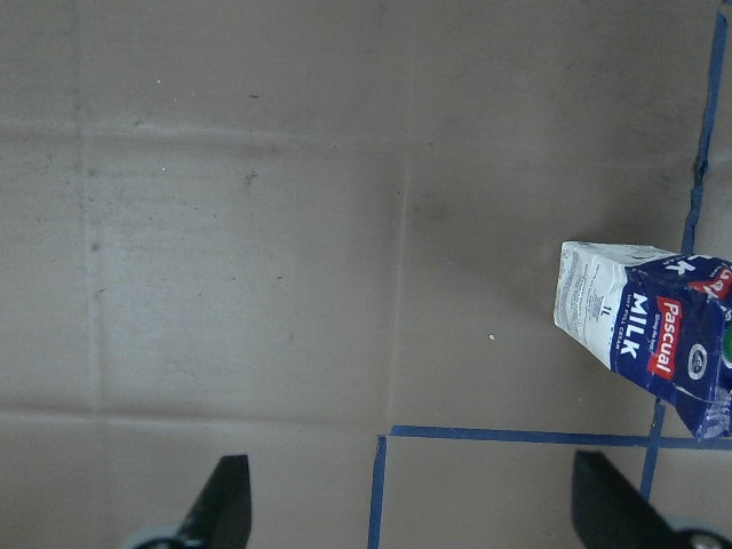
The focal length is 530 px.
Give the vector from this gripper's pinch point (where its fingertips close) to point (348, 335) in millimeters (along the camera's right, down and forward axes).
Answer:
(-28, -8, 281)

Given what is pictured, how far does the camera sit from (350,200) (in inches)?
16.51

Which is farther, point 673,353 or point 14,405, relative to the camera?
point 14,405

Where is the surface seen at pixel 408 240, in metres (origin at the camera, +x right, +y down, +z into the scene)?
(0.033, -0.029, 0.426)

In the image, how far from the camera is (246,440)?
458 mm

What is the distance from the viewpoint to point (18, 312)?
0.434 metres

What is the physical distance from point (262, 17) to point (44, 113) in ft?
0.599

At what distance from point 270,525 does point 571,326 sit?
1.025ft

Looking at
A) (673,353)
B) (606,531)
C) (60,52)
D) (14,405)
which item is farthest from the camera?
(14,405)

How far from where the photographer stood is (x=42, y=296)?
43.2 cm

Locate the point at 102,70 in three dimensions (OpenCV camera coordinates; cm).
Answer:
(-19.9, -15.5, 39.8)

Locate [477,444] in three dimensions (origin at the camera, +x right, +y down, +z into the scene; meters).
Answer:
(0.095, 0.146, 0.461)

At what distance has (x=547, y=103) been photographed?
0.406m

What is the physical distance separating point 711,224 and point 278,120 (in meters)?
0.354

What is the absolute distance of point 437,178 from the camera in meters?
0.417

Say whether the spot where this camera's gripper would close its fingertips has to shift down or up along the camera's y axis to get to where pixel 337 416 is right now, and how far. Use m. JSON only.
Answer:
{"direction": "down", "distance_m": 0.063}

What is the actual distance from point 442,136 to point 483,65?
0.060 m

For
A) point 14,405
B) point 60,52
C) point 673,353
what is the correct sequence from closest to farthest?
point 673,353 < point 60,52 < point 14,405

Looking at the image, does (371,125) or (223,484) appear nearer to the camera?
(223,484)

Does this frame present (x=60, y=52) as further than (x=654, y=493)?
No

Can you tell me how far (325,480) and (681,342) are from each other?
0.312 m

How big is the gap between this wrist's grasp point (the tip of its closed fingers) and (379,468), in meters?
0.324

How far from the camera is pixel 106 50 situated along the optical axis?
39.5 cm

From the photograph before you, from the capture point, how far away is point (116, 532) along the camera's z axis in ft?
1.555

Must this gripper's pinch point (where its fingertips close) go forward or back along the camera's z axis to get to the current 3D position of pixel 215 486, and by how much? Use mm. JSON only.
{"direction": "back", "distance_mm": 34}

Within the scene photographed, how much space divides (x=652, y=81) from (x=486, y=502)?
374 millimetres

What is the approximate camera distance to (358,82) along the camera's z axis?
40.2 cm
